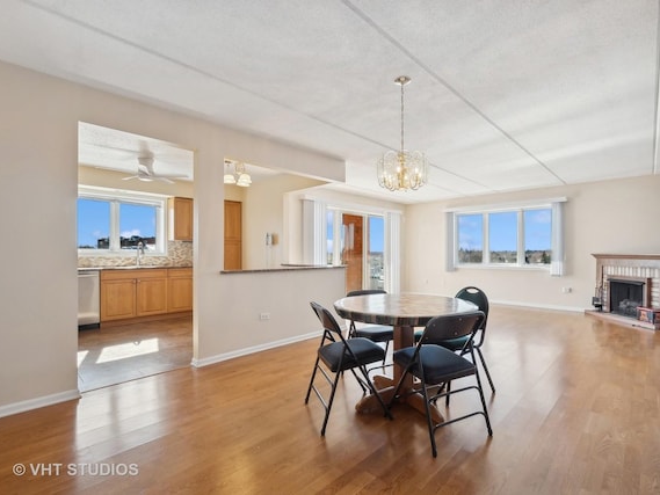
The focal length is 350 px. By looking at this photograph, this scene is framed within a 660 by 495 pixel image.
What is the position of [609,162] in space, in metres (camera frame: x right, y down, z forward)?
(4.11, -1.24, 4.96)

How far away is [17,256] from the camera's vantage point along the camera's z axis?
261 centimetres

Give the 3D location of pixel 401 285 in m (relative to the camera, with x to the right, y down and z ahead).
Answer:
(1.85, 0.97, 8.83)

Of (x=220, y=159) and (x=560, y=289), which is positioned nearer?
(x=220, y=159)

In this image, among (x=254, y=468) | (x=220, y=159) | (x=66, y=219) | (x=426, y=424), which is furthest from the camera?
(x=220, y=159)

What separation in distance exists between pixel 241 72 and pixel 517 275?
265 inches

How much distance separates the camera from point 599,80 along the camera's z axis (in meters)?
2.59

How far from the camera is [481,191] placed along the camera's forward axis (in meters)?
7.25

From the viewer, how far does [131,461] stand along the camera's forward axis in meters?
1.96

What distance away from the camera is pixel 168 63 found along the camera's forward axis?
249 centimetres

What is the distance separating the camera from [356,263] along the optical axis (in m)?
7.77

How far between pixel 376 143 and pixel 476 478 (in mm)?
3439

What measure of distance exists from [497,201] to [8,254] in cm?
769

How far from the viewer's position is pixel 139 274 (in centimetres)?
569

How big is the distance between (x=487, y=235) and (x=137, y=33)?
7.37m

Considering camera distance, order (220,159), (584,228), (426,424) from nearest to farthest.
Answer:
(426,424), (220,159), (584,228)

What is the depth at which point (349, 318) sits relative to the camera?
247 centimetres

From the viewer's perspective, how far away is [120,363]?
3.66 meters

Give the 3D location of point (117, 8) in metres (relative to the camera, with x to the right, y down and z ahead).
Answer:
(-1.14, -1.29, 1.94)

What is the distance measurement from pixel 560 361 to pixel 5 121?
522 cm

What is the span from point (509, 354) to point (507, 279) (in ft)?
12.9

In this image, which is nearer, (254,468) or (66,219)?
(254,468)

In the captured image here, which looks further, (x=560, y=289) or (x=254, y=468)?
(x=560, y=289)
